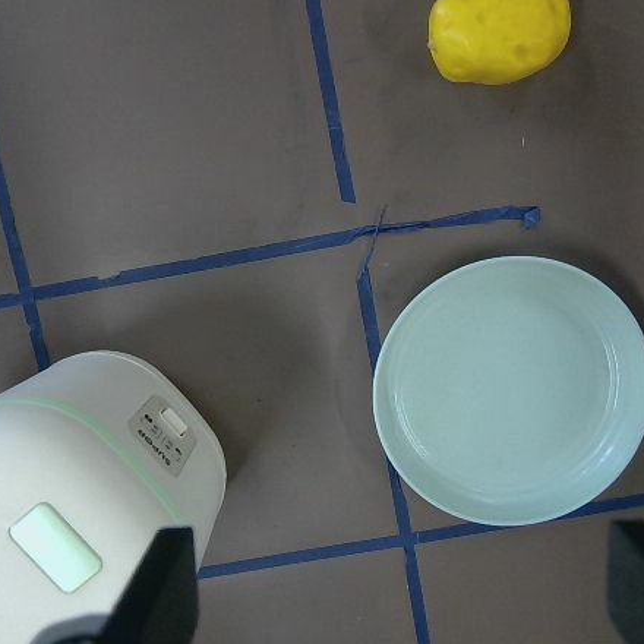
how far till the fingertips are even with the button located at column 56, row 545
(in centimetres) 16.0 cm
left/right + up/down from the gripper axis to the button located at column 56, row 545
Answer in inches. left 6.0 in, then down 3.2 in
